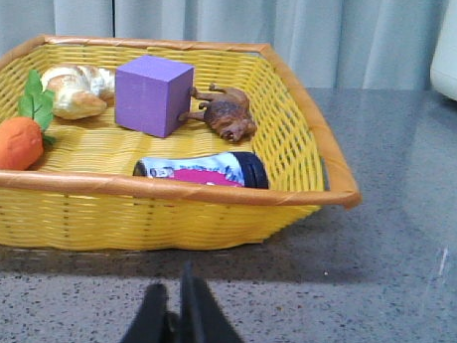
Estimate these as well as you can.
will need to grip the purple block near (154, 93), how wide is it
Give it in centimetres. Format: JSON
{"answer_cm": 8.0}
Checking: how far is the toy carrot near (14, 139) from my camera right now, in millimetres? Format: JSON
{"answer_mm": 383}
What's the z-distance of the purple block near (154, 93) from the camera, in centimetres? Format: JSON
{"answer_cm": 46.7}
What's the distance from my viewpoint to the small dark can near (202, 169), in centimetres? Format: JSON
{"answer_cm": 29.8}
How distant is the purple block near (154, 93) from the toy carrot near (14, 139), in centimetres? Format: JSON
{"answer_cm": 14.5}
